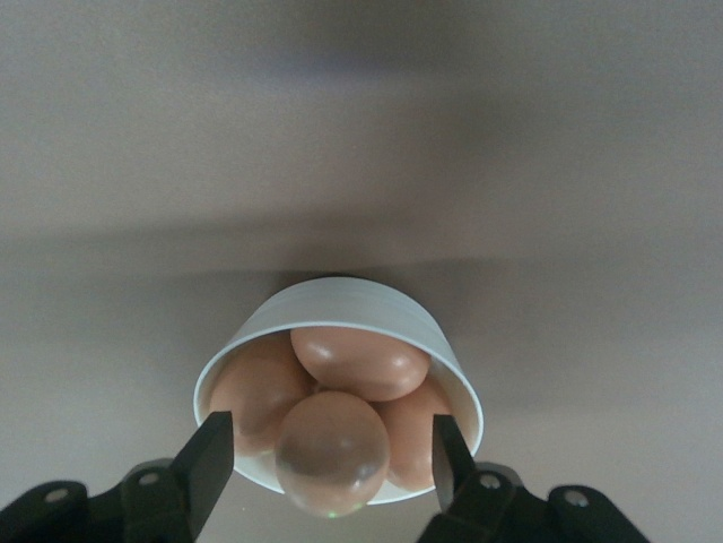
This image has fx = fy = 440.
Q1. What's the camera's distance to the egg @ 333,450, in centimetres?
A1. Approximately 14.6 centimetres.

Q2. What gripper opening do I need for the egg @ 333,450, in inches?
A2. About 1.6 inches across.

